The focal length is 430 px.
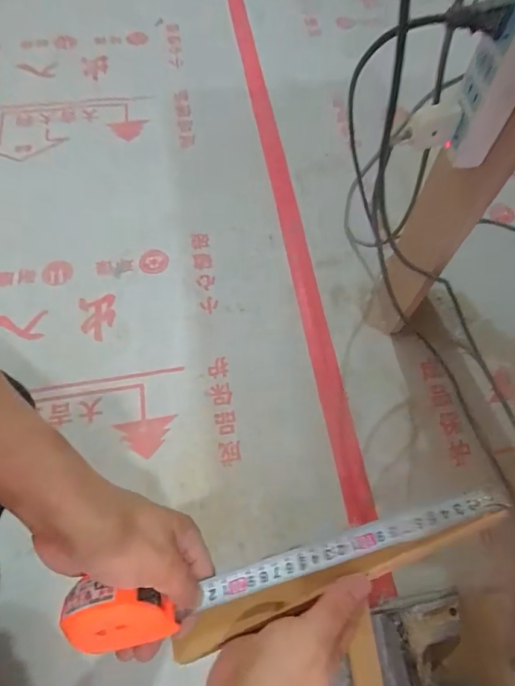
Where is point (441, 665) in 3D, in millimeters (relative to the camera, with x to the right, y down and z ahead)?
(233, 408, 494)

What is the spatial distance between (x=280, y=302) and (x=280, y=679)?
1.915 ft

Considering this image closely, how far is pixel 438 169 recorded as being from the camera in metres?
0.469

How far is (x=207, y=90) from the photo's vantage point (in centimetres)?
108.6

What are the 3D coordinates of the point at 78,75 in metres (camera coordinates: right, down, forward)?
(-0.396, -0.593, 1.044)

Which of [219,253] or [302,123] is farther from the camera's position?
[302,123]

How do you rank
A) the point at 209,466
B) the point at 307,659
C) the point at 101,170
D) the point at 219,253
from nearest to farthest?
the point at 307,659 < the point at 209,466 < the point at 219,253 < the point at 101,170

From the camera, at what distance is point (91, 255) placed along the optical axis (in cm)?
102.1

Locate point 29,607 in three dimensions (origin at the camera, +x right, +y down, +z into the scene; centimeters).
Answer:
(-28.9, 33.9, 54.2)

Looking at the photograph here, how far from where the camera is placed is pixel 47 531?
0.873 ft

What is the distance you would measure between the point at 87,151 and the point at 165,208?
0.620 feet

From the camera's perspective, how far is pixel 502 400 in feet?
2.185

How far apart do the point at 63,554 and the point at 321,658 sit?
0.568ft

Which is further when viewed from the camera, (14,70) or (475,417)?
(14,70)

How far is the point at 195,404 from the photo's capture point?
68.3 centimetres

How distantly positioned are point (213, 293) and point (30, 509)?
552mm

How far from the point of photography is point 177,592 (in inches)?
11.14

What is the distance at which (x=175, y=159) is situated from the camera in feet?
3.135

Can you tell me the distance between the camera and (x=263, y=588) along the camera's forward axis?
296mm

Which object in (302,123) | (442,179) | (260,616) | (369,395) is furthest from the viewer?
(302,123)

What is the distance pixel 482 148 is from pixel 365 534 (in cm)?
38.4

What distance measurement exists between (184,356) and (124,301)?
0.153m

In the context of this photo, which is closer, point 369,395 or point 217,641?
point 217,641
